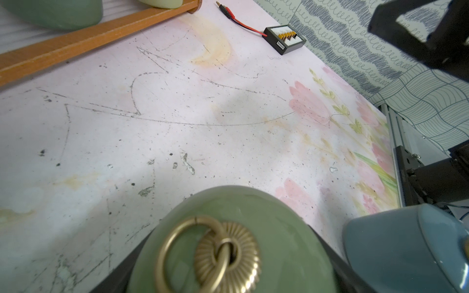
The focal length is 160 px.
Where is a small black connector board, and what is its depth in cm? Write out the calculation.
Location: (284, 39)
Edges: (272, 26), (295, 49)
Size in pixels = √((295 - 272)² + (49 - 26)²) = 33 px
Actual size ≈ 7.5 cm
Distance = focal length × actual size / size in pixels = 160 × 7.5 / 33 = 36.4 cm
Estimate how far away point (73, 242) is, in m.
0.104
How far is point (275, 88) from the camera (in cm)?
29.6
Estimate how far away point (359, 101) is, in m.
0.439
